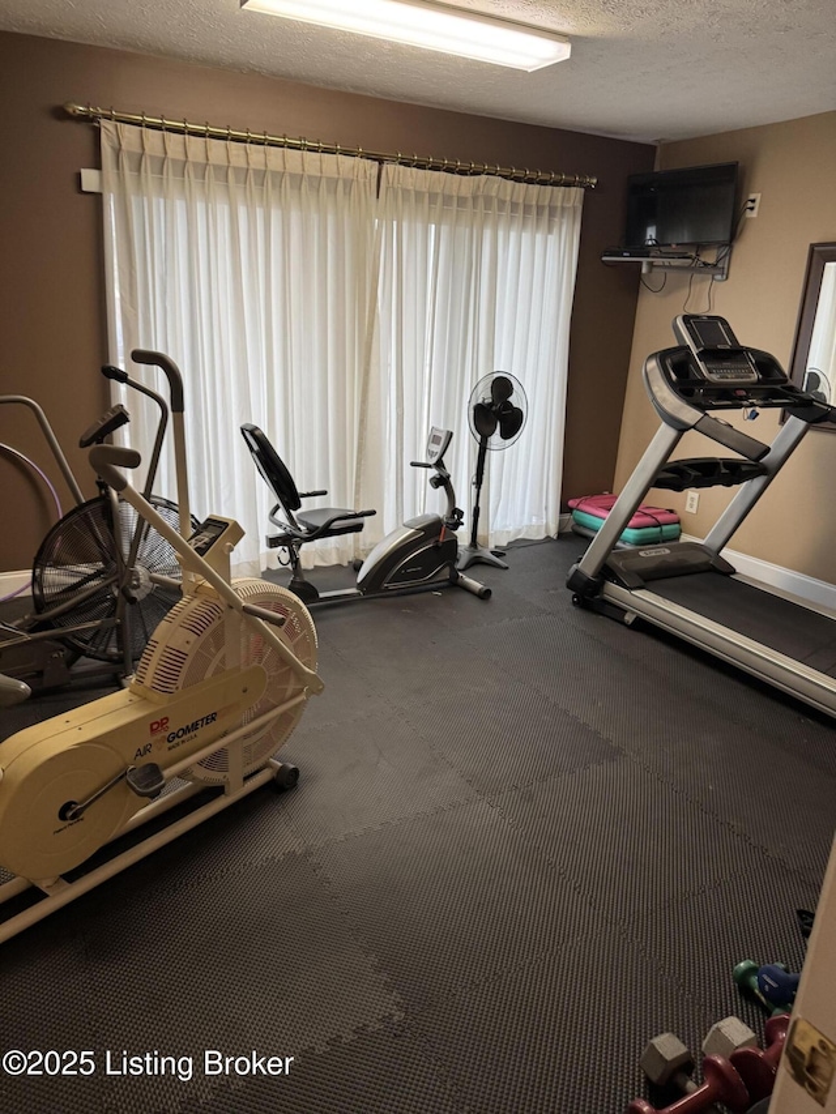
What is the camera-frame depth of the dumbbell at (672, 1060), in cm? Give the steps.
Edge pixels: (668, 1032), (669, 1092)
True size across the line of sight ≈ 12.1 cm
Size in pixels = √((669 − 668)² + (1092 − 1032)²) = 60 px
Focal length ≈ 760 px
Distance = focal length × true size / size in pixels = 760 × 12.1 / 60 = 153.3 cm
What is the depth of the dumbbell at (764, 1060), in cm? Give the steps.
Edge pixels: (769, 1018), (745, 1113)
True size across the line of sight ≈ 18.3 cm
Size in pixels = √((769 − 745)² + (1113 − 1018)²) = 98 px
Distance = focal length × true size / size in pixels = 760 × 18.3 / 98 = 141.9 cm
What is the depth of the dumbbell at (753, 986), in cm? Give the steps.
Edge pixels: (732, 972), (792, 972)
True size across the line of sight ≈ 14.1 cm
Size in pixels = 792 − 732 = 60 px
Distance = focal length × true size / size in pixels = 760 × 14.1 / 60 = 178.6 cm
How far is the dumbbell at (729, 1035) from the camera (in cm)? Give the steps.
Edge pixels: (702, 1053), (753, 1031)
True size across the line of sight ≈ 11.0 cm
Size in pixels = √((753 − 702)² + (1053 − 1031)²) = 56 px
Distance = focal length × true size / size in pixels = 760 × 11.0 / 56 = 149.3 cm
